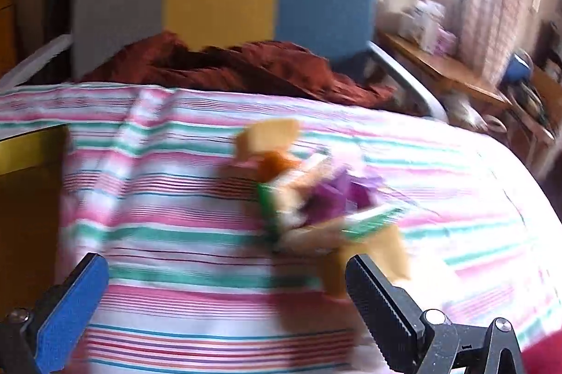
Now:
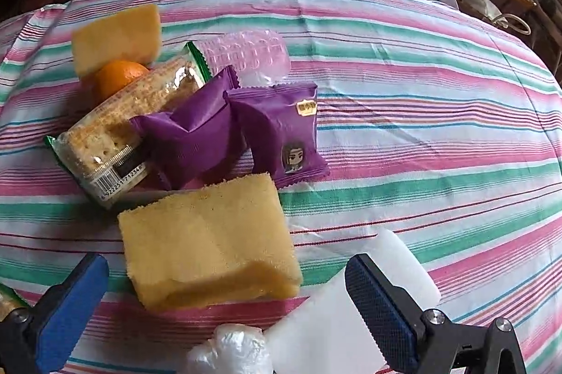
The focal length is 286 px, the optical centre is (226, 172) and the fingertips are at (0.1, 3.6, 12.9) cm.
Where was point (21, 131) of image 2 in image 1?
[177, 181]
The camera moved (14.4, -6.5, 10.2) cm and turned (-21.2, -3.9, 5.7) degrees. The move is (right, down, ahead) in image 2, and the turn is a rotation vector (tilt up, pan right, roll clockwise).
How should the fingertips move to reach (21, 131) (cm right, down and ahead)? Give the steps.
Same point in image 1: (177, 181)
Lens distortion: too large to triangulate
Depth by eye ≈ 20.2 cm
Right of the camera ≈ -18.1 cm
Down from the camera ≈ -3.6 cm
Offset = (right, down, depth) − fingertips = (-18.1, -3.6, 20.2) − (0.1, 3.6, 12.9) = (-18.2, -7.2, 7.3) cm
Would closing now pinch that exact spot? no
